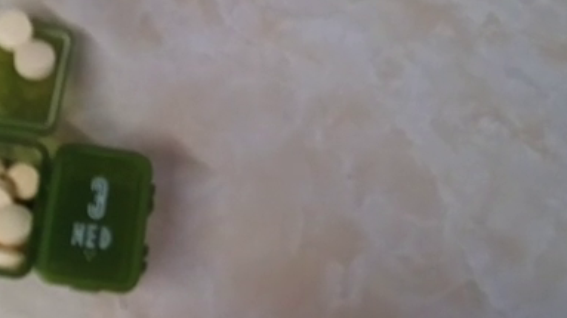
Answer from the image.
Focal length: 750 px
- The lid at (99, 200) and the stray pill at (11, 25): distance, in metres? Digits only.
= 0.07
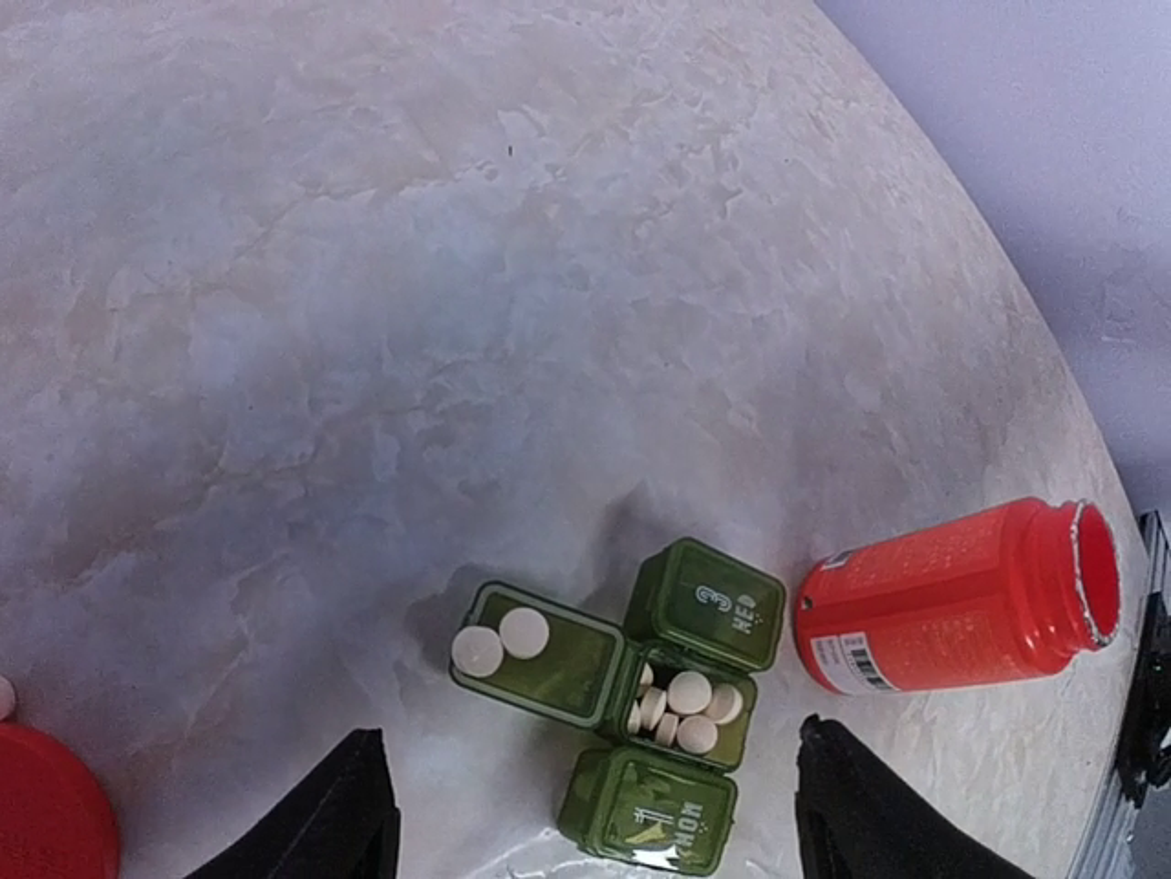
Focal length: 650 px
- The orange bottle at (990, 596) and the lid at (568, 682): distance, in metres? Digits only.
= 0.11
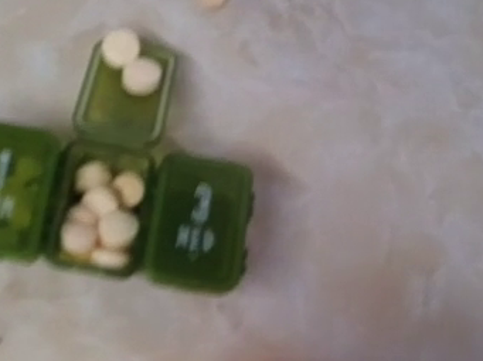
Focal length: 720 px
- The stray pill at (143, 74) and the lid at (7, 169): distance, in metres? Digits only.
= 0.05
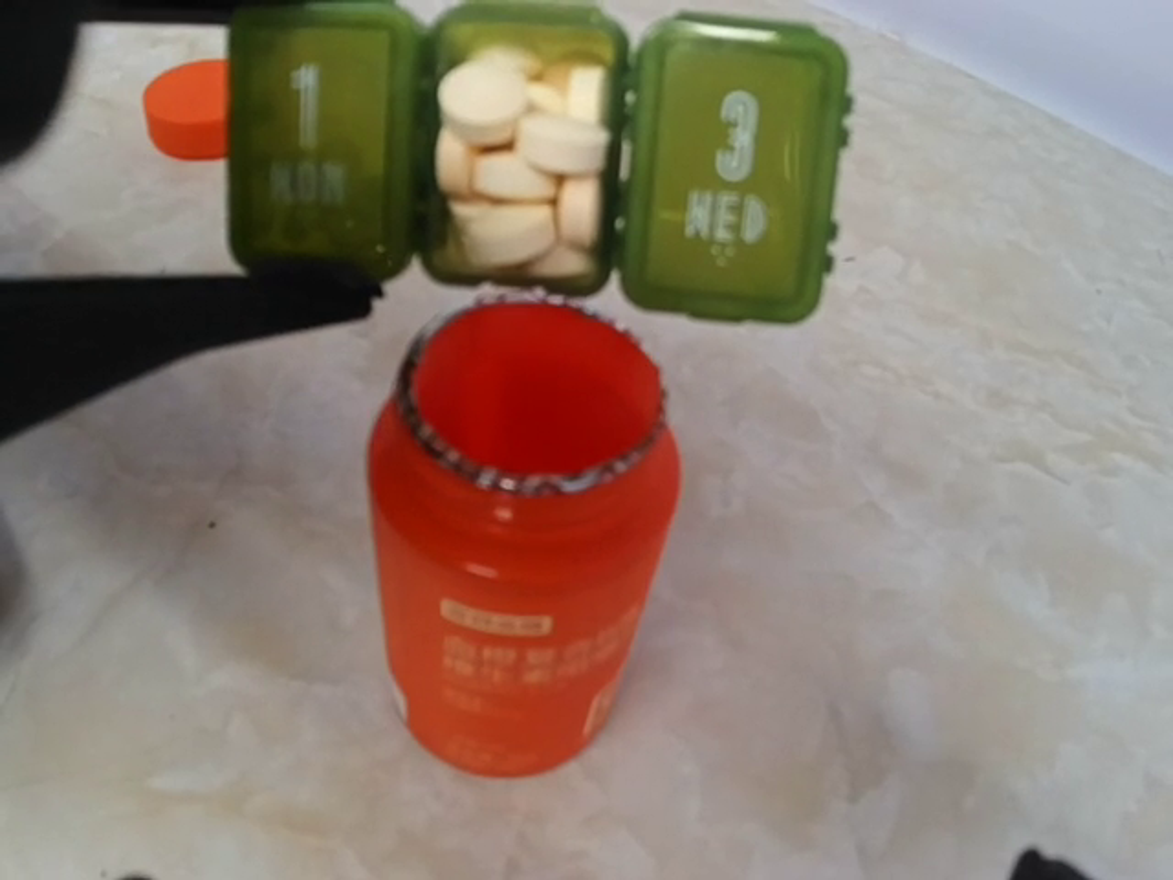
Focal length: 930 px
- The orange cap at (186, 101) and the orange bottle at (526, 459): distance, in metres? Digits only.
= 0.28
